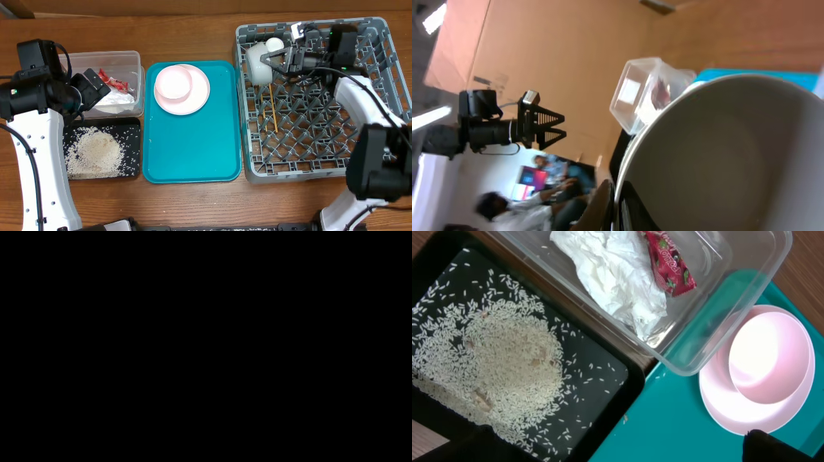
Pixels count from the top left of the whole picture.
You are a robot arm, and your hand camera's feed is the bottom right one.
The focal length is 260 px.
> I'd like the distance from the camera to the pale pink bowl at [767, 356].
It's roughly 37.3 centimetres from the lens.
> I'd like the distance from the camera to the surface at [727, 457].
It's roughly 38.6 centimetres from the lens.
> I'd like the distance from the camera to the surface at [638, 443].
It's roughly 35.6 centimetres from the lens.
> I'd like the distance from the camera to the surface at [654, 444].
It's roughly 36.1 centimetres from the lens.
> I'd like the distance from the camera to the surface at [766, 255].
It's roughly 26.7 centimetres from the lens.
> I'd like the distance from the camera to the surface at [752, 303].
It's roughly 25.3 centimetres from the lens.
